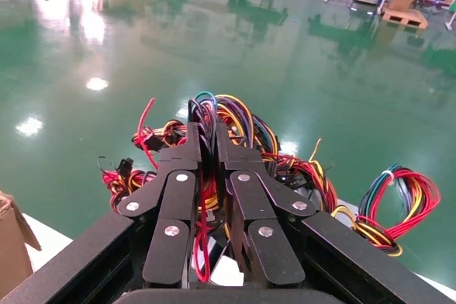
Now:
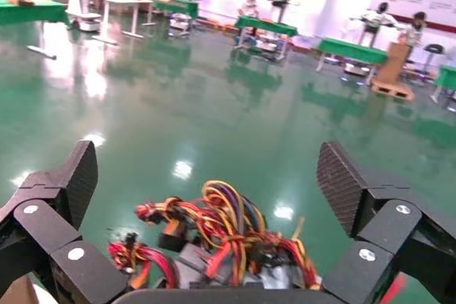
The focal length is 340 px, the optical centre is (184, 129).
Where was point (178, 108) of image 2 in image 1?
[179, 46]
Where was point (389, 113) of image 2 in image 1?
[400, 44]
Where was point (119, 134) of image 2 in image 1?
[121, 76]
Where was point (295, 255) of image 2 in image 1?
[313, 177]
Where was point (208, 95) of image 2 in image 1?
[210, 31]
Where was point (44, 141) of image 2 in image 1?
[42, 85]
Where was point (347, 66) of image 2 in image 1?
out of view
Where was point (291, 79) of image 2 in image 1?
[298, 11]
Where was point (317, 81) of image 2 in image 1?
[325, 13]
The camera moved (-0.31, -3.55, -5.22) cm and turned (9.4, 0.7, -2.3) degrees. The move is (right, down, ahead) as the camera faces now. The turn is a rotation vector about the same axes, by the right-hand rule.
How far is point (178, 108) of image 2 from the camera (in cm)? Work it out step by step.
Same point in image 1: (179, 46)
Lens distortion: small
With the camera's turn undone = (179, 46) rotated by (-9.4, -0.7, 2.3) degrees = (177, 103)
Parallax in y = 103 - 108 = -5 px, too small to triangulate
Depth: about 257.5 cm
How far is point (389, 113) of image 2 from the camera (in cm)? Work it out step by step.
Same point in image 1: (400, 44)
Lens distortion: small
With the camera's turn undone = (400, 44) rotated by (-9.4, -0.7, 2.3) degrees = (391, 110)
Parallax in y = 110 - 113 = -3 px, too small to triangulate
Depth: about 315.8 cm
